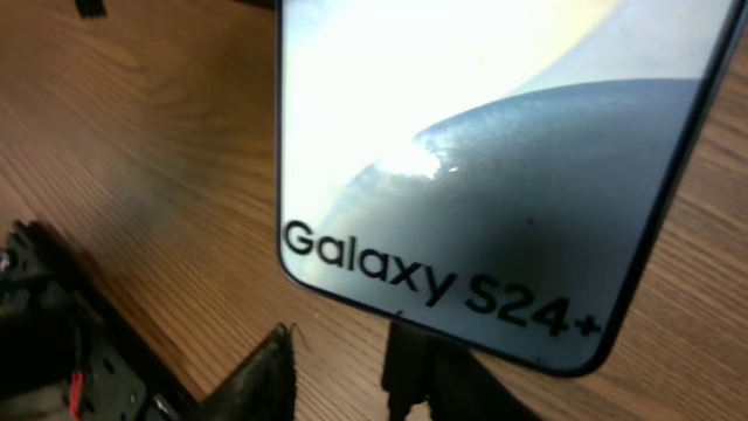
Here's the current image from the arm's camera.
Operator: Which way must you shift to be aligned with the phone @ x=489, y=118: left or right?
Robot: right
